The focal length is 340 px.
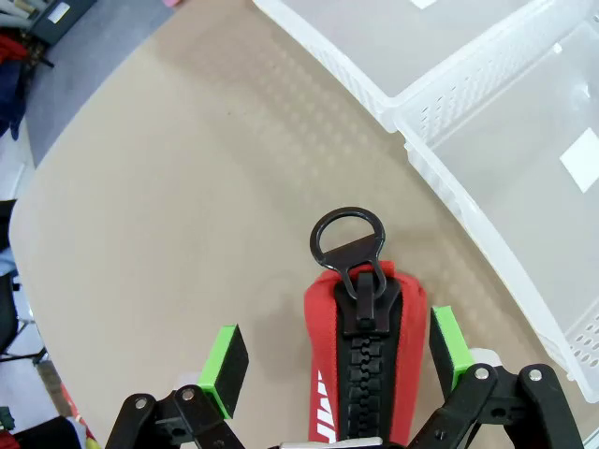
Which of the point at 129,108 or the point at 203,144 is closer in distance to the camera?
the point at 203,144

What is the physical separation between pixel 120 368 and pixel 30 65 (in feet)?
8.67

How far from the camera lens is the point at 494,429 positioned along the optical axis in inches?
8.01

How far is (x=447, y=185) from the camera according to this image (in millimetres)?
164

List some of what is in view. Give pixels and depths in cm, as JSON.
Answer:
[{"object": "pouch", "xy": [364, 374], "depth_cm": 14.3}]

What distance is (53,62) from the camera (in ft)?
5.79

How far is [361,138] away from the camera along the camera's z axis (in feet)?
0.83

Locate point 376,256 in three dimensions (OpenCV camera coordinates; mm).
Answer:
(39, 14, 170)

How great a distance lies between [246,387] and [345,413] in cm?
13.9

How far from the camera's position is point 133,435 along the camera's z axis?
0.07 meters

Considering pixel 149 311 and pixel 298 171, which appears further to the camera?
pixel 149 311

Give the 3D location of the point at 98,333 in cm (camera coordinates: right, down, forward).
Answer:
(-20.9, 10.7, 29.7)

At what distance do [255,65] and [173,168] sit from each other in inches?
4.72

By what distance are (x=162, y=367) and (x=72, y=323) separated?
133mm

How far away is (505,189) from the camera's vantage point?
0.22 m

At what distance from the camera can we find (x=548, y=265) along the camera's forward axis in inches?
8.08

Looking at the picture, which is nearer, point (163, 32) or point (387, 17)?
point (387, 17)

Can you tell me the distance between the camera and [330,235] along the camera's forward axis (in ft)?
0.82
